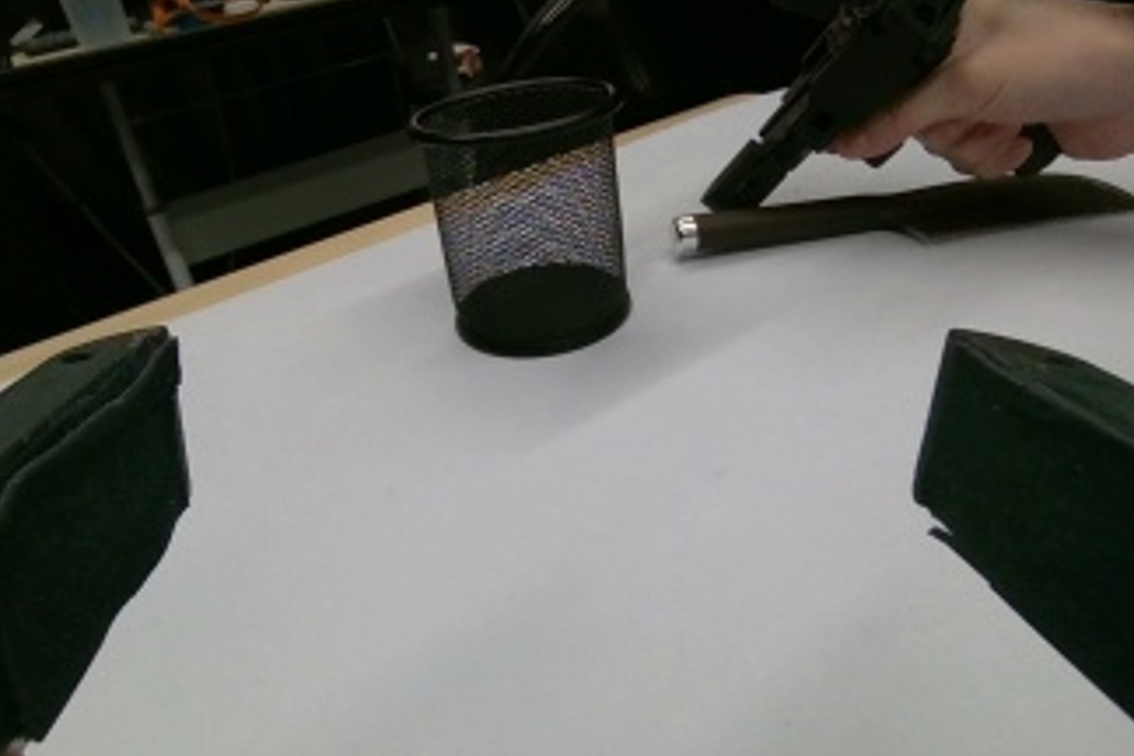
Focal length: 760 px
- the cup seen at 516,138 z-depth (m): 0.280
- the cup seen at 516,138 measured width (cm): 7.4
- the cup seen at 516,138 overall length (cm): 11.9
